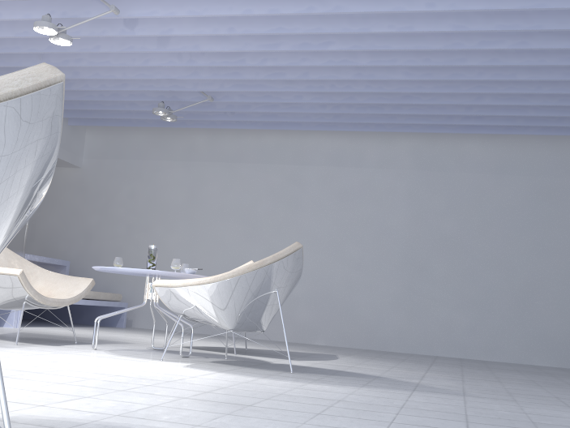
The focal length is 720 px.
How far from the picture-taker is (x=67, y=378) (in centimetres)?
287

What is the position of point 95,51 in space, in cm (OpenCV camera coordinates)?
(-165, -141, 631)

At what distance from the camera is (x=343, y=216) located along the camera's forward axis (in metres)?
8.53

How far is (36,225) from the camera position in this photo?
9.48 m

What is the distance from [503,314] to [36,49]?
5504 millimetres

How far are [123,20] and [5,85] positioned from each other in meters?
4.91

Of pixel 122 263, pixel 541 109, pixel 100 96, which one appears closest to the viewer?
pixel 122 263

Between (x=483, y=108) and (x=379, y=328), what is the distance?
2.73 m

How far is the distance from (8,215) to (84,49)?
5.24 metres

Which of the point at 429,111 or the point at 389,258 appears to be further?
the point at 389,258

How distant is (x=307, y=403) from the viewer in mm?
2737

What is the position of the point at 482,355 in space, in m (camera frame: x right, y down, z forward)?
(2.20, 1.57, 7.93)

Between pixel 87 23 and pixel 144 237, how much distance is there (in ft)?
12.0

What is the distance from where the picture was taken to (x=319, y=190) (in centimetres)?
865

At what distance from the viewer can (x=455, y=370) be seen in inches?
219

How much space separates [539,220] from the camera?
801 centimetres

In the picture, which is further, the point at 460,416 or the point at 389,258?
the point at 389,258

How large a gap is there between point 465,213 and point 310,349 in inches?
100

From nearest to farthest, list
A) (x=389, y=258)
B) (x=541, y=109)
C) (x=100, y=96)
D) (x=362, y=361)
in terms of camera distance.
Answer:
(x=362, y=361) < (x=541, y=109) < (x=100, y=96) < (x=389, y=258)

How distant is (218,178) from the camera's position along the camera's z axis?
8974 millimetres

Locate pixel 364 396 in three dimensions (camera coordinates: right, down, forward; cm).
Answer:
(35, 81, 314)

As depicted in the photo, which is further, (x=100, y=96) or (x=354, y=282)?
(x=354, y=282)

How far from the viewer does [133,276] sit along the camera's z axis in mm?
9046
